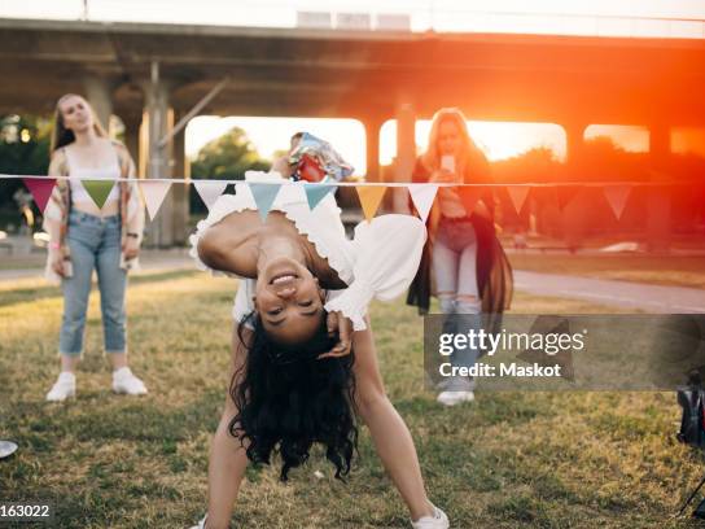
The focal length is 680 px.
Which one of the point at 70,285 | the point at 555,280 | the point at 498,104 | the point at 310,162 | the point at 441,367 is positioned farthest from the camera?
the point at 498,104

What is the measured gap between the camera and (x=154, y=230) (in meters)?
24.4

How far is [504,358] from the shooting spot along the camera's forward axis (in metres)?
3.39

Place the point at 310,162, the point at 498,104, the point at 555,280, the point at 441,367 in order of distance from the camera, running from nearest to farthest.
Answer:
the point at 310,162 < the point at 441,367 < the point at 555,280 < the point at 498,104

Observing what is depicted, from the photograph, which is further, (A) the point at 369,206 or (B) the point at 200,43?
(B) the point at 200,43

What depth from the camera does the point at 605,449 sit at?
3707mm

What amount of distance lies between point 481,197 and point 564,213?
203cm

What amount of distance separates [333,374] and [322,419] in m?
0.16

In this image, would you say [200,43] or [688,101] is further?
[200,43]

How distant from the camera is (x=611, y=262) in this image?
645cm

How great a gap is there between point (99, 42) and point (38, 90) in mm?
7408

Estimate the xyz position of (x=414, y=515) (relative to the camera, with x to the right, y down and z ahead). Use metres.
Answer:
(0.24, 0.97, 2.64)

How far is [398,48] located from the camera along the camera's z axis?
1955 cm

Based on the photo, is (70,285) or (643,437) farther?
(70,285)

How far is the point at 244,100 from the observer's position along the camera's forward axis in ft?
86.8

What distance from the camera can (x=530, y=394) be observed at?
4867 millimetres

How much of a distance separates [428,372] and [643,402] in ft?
6.52

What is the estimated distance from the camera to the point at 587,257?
7621 millimetres

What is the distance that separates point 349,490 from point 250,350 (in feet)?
3.84

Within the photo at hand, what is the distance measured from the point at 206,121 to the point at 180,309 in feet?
66.3

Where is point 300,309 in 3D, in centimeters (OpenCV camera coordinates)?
(-17, 14, 215)

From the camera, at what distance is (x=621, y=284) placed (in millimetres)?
5453

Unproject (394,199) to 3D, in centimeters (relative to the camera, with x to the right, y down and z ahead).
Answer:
(92, -143, 1489)
